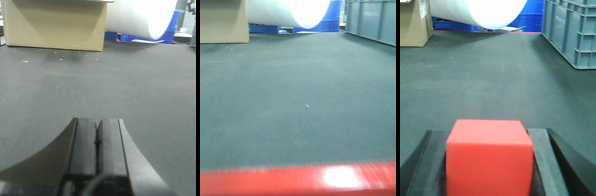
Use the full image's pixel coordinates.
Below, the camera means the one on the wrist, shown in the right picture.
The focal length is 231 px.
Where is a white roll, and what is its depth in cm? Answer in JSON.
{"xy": [481, 1], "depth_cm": 116.2}
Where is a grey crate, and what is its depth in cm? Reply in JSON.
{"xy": [591, 25], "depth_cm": 80.0}
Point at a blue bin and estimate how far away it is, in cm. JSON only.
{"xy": [529, 8], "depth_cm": 159.2}
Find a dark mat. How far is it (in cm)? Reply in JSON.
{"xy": [486, 80], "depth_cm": 80.4}
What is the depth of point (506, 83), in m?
0.79
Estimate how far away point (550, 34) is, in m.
1.16
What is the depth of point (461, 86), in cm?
76.5
